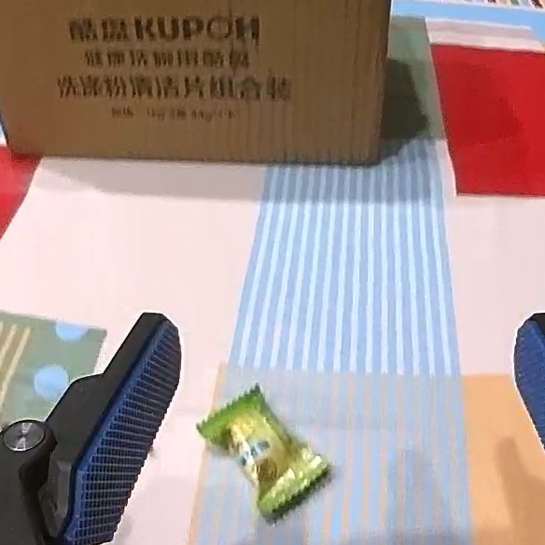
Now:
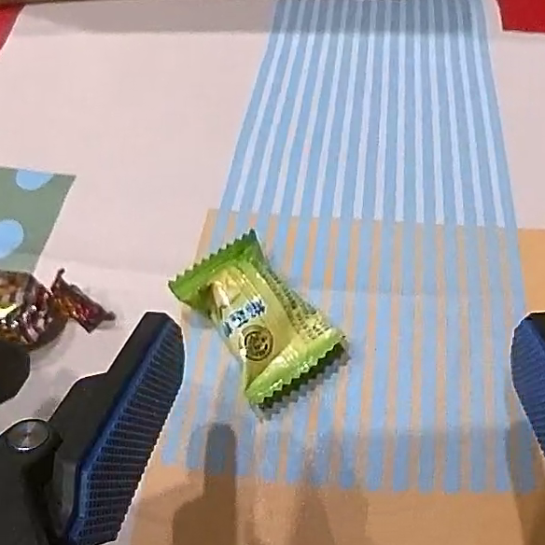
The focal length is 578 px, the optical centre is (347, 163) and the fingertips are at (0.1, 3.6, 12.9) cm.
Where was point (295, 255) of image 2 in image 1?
[289, 401]
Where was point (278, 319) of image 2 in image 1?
[279, 452]
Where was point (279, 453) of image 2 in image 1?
out of view
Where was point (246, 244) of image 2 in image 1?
[253, 395]
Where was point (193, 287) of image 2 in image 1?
[215, 430]
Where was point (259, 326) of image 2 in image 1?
[267, 458]
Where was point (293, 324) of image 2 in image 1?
[291, 455]
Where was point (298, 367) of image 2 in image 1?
[296, 486]
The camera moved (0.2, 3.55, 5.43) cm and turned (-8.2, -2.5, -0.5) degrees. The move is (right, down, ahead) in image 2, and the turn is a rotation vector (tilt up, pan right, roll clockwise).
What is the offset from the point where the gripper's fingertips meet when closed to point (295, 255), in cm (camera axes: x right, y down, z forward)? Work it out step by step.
Match in image 1: (289, 401)
Lens distortion: too large to triangulate
Estimated depth ≈ 17.8 cm
Right of the camera = (x - centre x) * depth / focal length = (295 - 347) * 17.8 / 578 = -1.6 cm
Down from the camera = (y - centre y) * depth / focal length = (255 - 163) * 17.8 / 578 = 2.8 cm
Offset = (right, down, depth) - fingertips = (-1.6, 2.8, 17.8) - (0.1, 3.6, 12.9) = (-1.7, -0.8, 4.9) cm
Is that point where the fingertips would close? no
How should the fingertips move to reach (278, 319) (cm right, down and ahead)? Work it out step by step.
Match in image 1: (279, 452)
Lens distortion: too large to triangulate
Estimated depth ≈ 15.1 cm
Right of the camera ≈ -1.9 cm
Down from the camera ≈ 4.2 cm
Offset = (right, down, depth) - fingertips = (-1.9, 4.2, 15.1) - (0.1, 3.6, 12.9) = (-2.0, 0.6, 2.2) cm
Is that point where the fingertips would close? no
